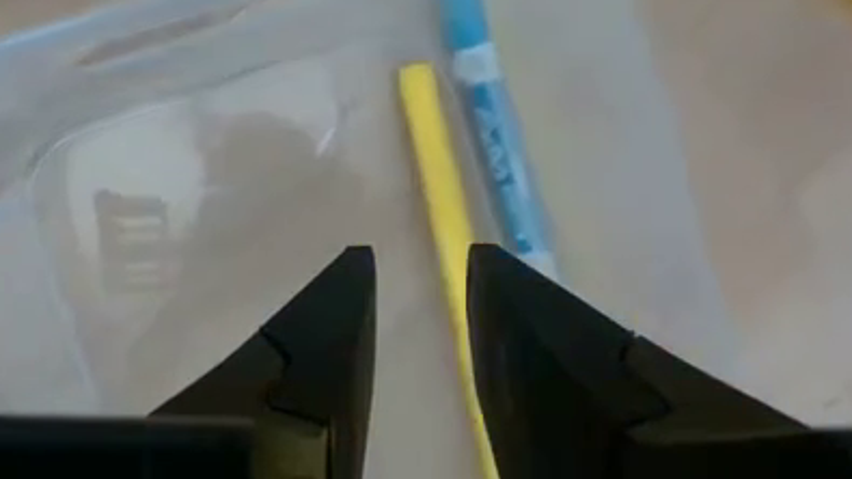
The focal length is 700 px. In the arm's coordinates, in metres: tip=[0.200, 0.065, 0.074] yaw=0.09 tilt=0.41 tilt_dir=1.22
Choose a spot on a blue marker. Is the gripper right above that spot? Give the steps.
Blue marker: at (477, 102)
Spot straight below the gripper: (315, 228)
Error right in the image ≈ 0.044 m
Error up in the image ≈ 0.035 m
Image right, in the arm's axes = (cos(yaw), sin(yaw)) = (cos(0.09), sin(0.09)) = (0.996, 0.090)
Image up, in the arm's axes = (-sin(yaw), cos(yaw)) = (-0.090, 0.996)
Move = error right × image right + error up × image up = 0.044 × (0.996, 0.090) + 0.035 × (-0.090, 0.996) = (0.041, 0.039) m
Target = tip + move = (0.200, 0.065) + (0.041, 0.039) = (0.241, 0.104) m
Length of the move = √(0.041² + 0.039²) = 0.057 m
Lined up (within 0.02 m)? 0.057 ≥ 0.02, so no
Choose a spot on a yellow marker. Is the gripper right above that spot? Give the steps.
Yellow marker: at (434, 180)
Spot straight below the gripper: (315, 228)
Error right in the image ≈ 0.032 m
Error up in the image ≈ 0.014 m
Image right, in the arm's axes = (cos(yaw), sin(yaw)) = (cos(0.09), sin(0.09)) = (0.996, 0.090)
Image up, in the arm's axes = (-sin(yaw), cos(yaw)) = (-0.090, 0.996)
Move = error right × image right + error up × image up = 0.032 × (0.996, 0.090) + 0.014 × (-0.090, 0.996) = (0.031, 0.017) m
Target = tip + move = (0.200, 0.065) + (0.031, 0.017) = (0.231, 0.082) m
Length of the move = √(0.031² + 0.017²) = 0.035 m
Lined up (within 0.02 m)? 0.035 ≥ 0.02, so no
